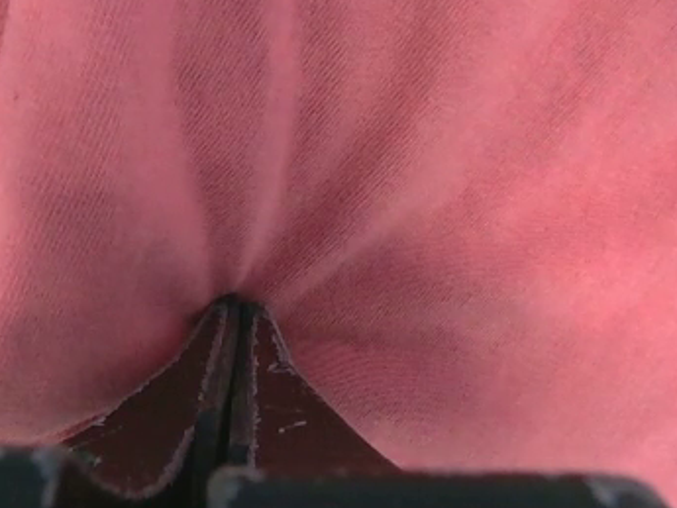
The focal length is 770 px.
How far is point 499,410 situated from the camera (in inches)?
6.88

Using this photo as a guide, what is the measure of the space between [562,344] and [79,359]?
0.330ft

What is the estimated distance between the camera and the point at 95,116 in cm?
10.9

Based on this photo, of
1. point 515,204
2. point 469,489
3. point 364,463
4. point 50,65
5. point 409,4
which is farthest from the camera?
point 515,204

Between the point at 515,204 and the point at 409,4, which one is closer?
the point at 409,4

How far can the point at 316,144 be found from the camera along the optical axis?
0.130m

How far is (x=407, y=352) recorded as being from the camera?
0.525ft

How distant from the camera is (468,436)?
176 millimetres

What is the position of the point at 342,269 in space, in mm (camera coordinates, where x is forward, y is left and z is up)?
(145, -1, -3)

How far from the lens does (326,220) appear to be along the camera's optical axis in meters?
0.138

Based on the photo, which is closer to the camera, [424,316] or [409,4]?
[409,4]

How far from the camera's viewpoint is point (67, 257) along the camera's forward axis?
0.116 metres

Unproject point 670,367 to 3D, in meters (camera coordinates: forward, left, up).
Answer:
(0.181, -0.075, -0.026)

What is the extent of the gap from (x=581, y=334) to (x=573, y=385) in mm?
14

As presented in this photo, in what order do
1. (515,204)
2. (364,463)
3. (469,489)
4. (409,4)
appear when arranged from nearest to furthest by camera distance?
(469,489) → (364,463) → (409,4) → (515,204)

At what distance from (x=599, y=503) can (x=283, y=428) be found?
0.056m

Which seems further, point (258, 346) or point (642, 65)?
point (642, 65)

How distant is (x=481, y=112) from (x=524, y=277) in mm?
38

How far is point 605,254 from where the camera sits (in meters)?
0.162

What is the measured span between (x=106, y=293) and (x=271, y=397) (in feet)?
0.136

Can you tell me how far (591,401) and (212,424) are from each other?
0.118m

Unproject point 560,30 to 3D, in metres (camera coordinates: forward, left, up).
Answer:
(0.136, -0.039, 0.039)

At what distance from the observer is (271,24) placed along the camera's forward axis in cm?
11.9
